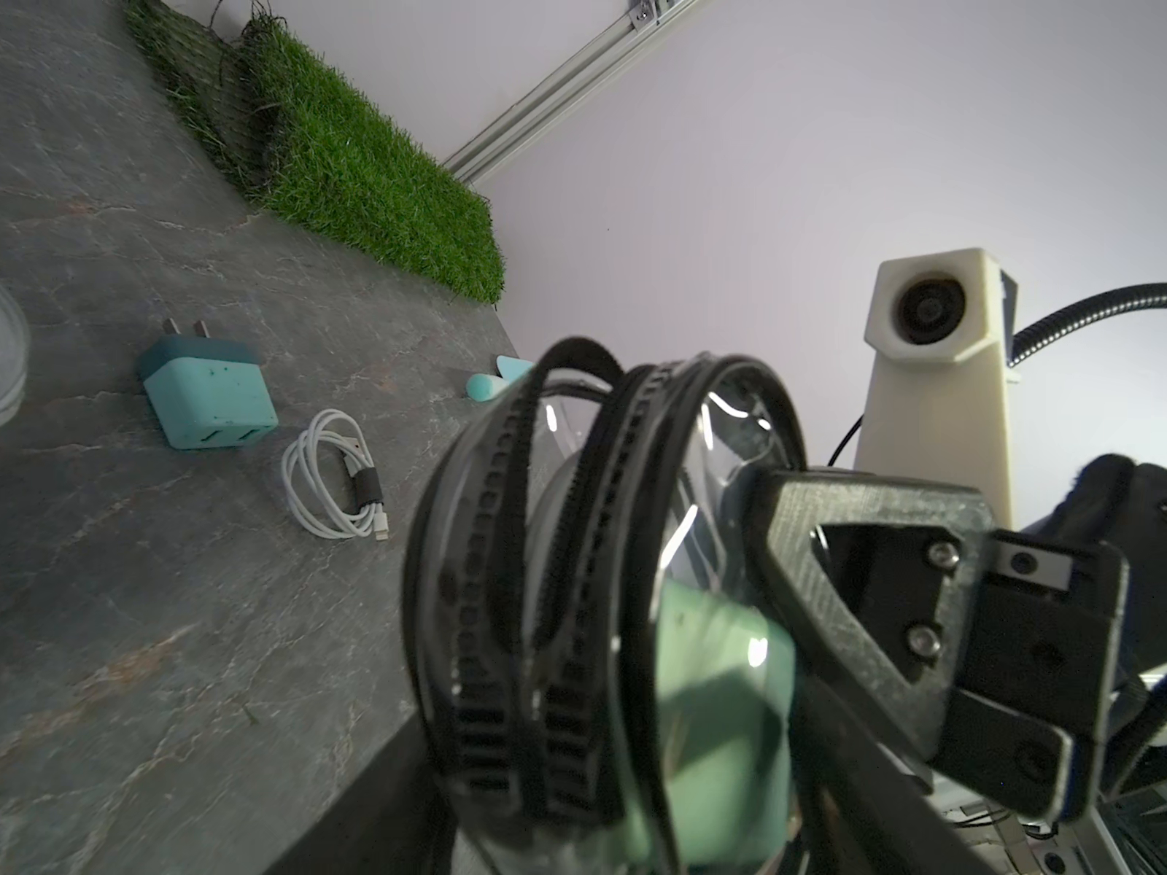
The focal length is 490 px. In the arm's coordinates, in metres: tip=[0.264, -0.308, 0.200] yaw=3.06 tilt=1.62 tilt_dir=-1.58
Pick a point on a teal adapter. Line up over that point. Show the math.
Teal adapter: pixel (203, 378)
Where the gripper would land: below the image
Error right in the image ≈ -0.124 m
Error up in the image ≈ 0.150 m
Image right, in the arm's axes = (cos(yaw), sin(yaw)) = (cos(3.06), sin(3.06)) = (-0.997, 0.082)
Image up, in the arm's axes = (-sin(yaw), cos(yaw)) = (-0.082, -0.997)
Move = error right × image right + error up × image up = -0.124 × (-0.997, 0.082) + 0.150 × (-0.082, -0.997) = (0.111, -0.160) m
Goal = tip + move = (0.264, -0.308) + (0.111, -0.160) = (0.375, -0.468) m
Distance to move = √(0.111² + (-0.160)²) = 0.195 m
Lined up to begin with (within 0.02 m)? 0.195 ≥ 0.02, so no
